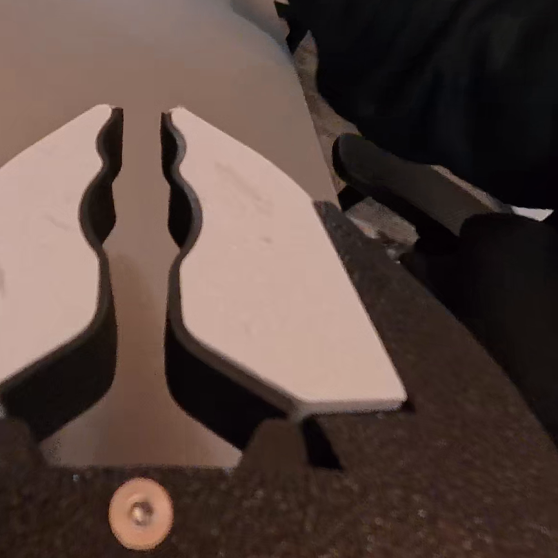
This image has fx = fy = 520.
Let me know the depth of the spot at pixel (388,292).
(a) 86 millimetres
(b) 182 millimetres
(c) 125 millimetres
a

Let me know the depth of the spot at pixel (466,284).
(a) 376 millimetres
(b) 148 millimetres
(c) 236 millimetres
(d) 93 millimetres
a

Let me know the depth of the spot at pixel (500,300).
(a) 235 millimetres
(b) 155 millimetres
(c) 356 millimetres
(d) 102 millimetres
c

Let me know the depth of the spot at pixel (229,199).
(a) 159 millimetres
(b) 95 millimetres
b

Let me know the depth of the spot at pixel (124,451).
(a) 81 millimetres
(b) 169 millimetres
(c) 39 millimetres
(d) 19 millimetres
b

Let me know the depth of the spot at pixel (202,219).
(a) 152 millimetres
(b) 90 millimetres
b

